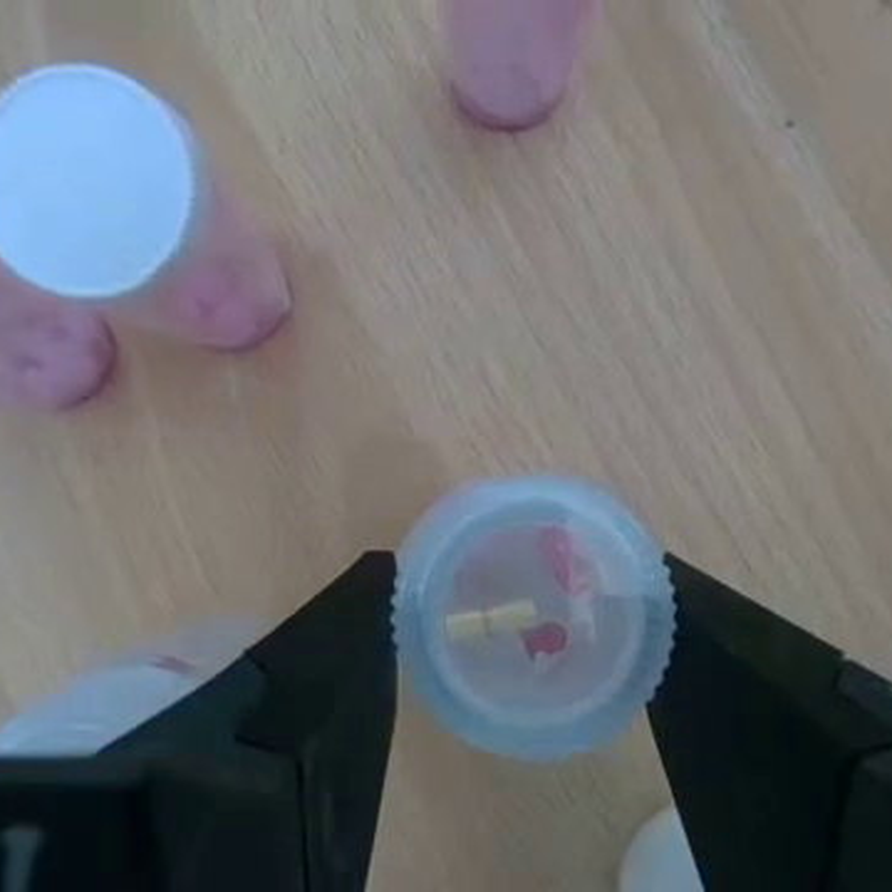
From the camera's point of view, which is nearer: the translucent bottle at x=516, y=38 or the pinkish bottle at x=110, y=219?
The pinkish bottle is in front.
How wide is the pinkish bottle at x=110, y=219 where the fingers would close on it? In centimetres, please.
About 2.3 centimetres across.
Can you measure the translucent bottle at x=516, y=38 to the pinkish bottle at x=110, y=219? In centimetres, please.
Close to 7.0 centimetres.
